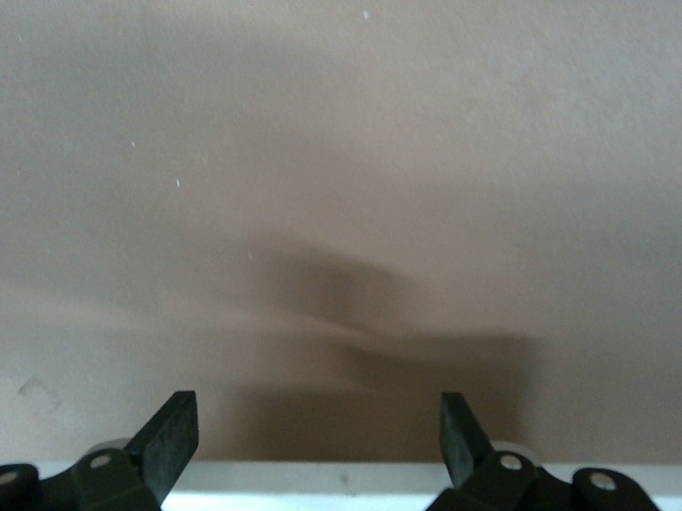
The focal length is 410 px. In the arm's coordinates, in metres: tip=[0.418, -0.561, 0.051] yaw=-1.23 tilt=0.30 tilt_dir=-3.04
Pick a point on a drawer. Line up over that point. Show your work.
Drawer: at (320, 484)
Going straight down, the gripper lands at: (332, 335)
Gap right in the picture ≈ 0.002 m
Gap up in the picture ≈ -0.024 m
Picture right, in the arm's axes = (cos(yaw), sin(yaw)) = (cos(-1.23), sin(-1.23)) = (0.334, -0.942)
Picture up, in the arm's axes = (-sin(yaw), cos(yaw)) = (0.942, 0.334)
Move = gap right · picture right + gap up · picture up = 0.002 · (0.334, -0.942) + (-0.024) · (0.942, 0.334) = (-0.022, -0.010) m
Target = tip + move = (0.418, -0.561) + (-0.022, -0.010) = (0.396, -0.571) m
Distance to move = √((-0.022)² + (-0.010)²) = 0.024 m
Lined up to begin with (within 0.02 m)? 0.024 ≥ 0.02, so no
